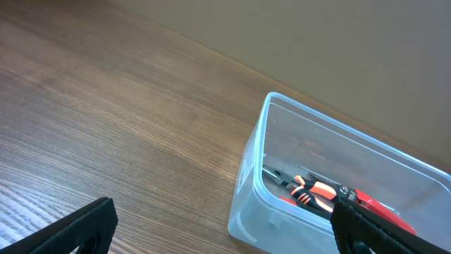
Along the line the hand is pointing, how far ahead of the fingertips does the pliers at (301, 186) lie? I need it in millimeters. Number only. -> 190
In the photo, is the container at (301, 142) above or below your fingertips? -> above
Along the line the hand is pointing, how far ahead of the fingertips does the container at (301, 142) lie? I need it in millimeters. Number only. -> 245
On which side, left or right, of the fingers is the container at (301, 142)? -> right
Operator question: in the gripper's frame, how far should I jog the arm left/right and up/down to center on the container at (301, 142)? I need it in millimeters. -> 119 to the right; 108 down
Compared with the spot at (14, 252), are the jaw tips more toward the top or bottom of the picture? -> top
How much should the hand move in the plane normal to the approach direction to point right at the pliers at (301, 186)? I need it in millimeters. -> 110 to the right; 151 down
